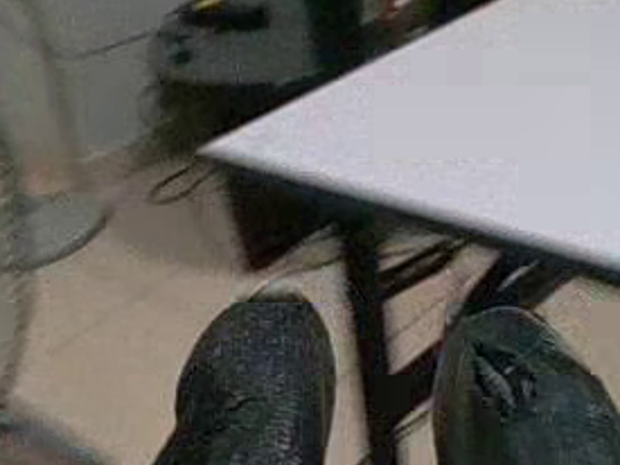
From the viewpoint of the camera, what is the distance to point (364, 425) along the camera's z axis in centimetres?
70.4

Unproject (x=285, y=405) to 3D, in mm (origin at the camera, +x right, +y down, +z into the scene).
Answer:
(-2, 14, 75)

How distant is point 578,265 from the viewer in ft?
1.336

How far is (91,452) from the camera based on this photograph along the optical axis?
0.752m

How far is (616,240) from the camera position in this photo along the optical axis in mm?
410

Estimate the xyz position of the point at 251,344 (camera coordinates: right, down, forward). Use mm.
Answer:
(-5, 10, 85)

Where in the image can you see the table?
(596, 109)

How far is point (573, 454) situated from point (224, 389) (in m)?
0.028

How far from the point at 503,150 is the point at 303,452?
1.529 feet

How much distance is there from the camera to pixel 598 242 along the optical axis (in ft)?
1.349

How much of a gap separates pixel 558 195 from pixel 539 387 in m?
0.403

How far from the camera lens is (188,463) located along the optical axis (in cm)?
6.7

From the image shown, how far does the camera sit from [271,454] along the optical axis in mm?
69

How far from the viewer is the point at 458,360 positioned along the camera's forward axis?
8.2 centimetres
